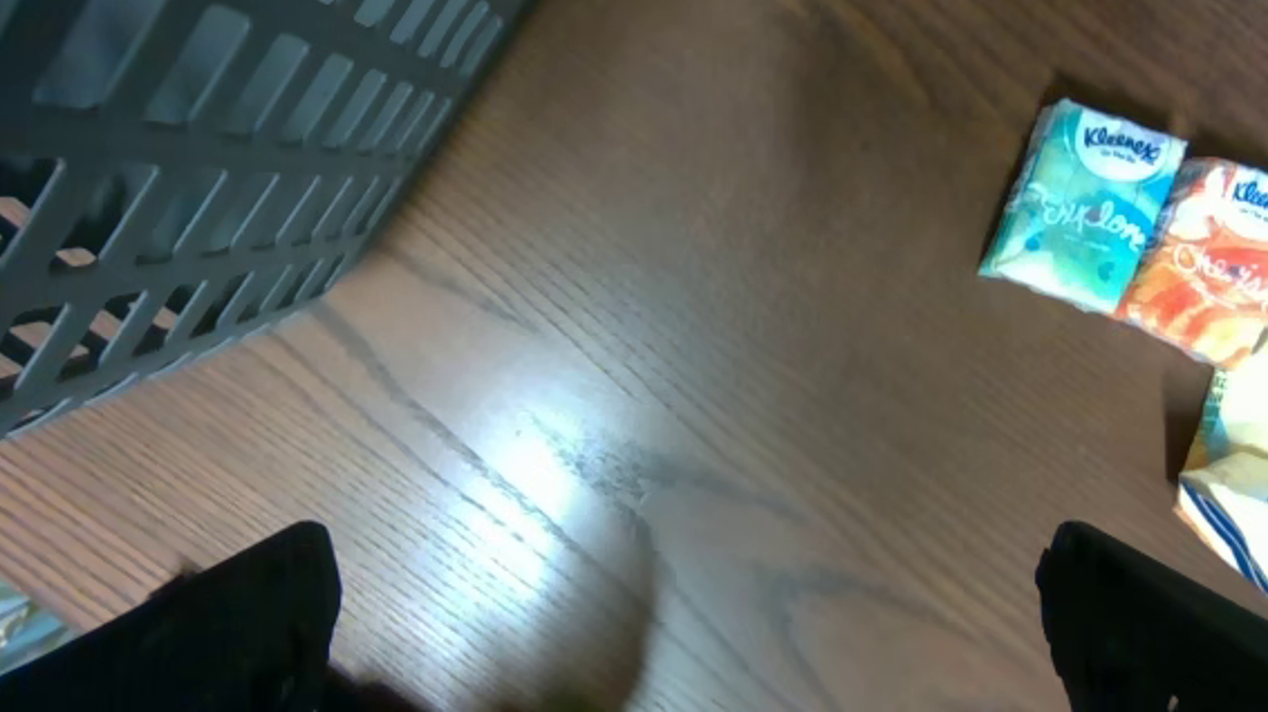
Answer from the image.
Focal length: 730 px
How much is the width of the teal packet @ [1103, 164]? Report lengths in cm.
It measures about 5.4 centimetres.
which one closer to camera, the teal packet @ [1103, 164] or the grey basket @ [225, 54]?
The grey basket is closest.
